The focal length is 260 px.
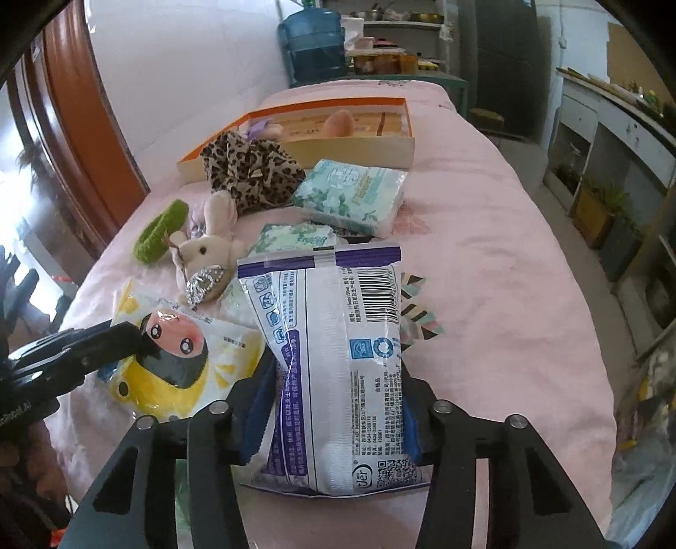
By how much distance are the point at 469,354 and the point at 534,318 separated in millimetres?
55

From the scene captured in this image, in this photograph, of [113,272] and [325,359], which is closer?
[325,359]

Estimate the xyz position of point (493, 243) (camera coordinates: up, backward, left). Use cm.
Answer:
(3.3, -16.5, -11.7)

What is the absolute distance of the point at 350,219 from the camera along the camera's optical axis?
0.177 metres

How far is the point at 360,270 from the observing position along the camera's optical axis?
4.49 inches

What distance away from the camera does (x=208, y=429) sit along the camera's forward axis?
2.48 inches

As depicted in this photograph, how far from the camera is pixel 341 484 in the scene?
7.1 centimetres

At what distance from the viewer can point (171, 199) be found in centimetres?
28.6

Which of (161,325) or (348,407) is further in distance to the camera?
(161,325)

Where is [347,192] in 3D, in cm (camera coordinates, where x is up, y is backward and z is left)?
(6.8, -17.7, -1.0)

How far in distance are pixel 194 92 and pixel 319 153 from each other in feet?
1.450

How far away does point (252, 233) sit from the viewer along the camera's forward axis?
204mm

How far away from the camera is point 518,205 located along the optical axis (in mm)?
191

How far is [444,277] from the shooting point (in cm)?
15.3

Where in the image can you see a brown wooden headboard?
(85, 127)

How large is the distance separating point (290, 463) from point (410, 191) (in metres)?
0.219

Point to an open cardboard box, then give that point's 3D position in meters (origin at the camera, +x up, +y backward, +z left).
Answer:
(351, 146), at (0.143, -0.233, -0.017)

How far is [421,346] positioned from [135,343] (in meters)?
0.160

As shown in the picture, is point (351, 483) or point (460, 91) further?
point (460, 91)
